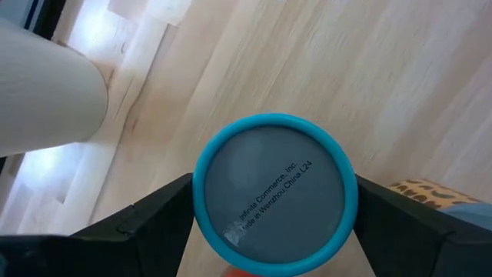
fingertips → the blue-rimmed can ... 1.4 centimeters.
